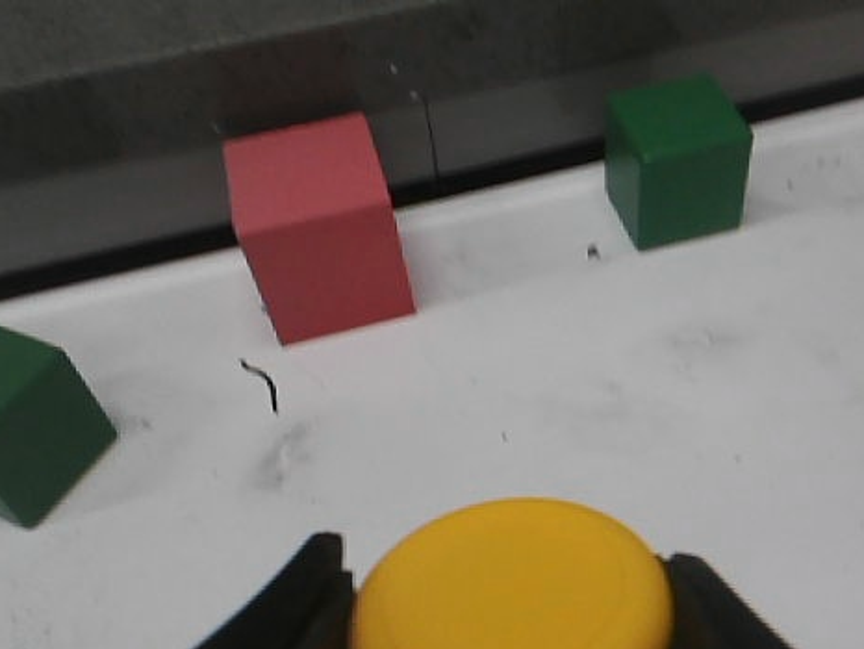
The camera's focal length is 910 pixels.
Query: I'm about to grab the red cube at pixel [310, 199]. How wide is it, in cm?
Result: 6.0 cm.
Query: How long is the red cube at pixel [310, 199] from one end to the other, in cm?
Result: 8.7 cm.
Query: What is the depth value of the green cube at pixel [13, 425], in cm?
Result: 31.6 cm.
